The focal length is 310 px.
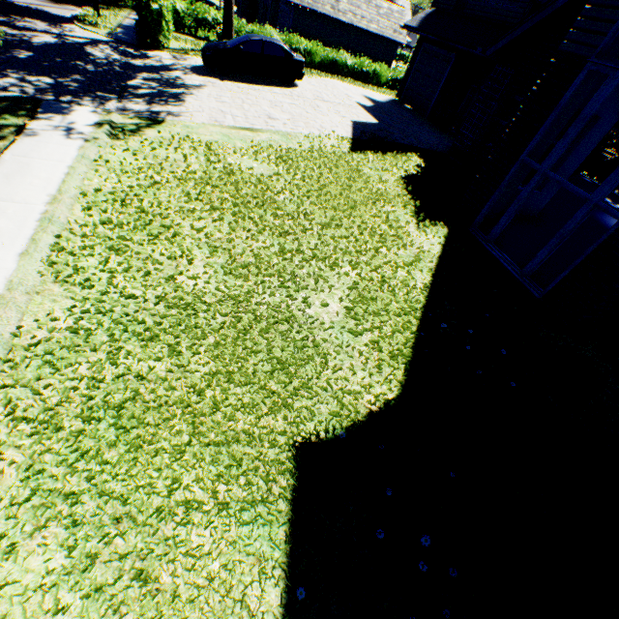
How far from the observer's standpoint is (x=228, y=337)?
183 inches

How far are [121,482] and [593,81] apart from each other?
424 inches

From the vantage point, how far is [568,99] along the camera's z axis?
232 inches

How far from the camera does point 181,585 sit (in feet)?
9.04

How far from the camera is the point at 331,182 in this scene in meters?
8.85

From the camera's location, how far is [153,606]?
8.57ft

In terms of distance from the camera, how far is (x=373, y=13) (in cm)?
2722

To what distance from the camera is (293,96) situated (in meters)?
14.5

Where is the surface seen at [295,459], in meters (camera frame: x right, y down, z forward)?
(-0.16, 1.77, 3.64)

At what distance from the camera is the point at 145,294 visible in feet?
16.2

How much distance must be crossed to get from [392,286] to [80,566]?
5.58 m

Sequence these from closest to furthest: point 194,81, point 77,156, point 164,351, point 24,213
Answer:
point 164,351 < point 24,213 < point 77,156 < point 194,81

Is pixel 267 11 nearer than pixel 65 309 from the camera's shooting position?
No

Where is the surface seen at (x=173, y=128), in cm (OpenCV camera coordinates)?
(-423, -565, 964)

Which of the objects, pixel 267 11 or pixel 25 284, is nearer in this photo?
pixel 25 284

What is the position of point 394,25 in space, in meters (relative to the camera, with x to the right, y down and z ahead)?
(7.65, -25.65, 27.97)

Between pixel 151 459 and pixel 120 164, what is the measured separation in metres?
7.07

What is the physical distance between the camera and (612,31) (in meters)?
5.25

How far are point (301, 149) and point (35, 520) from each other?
35.5ft

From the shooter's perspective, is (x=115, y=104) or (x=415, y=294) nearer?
(x=415, y=294)

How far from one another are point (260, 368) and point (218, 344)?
2.39 ft

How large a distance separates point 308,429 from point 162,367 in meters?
2.10

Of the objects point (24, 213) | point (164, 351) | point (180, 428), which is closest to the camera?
point (180, 428)
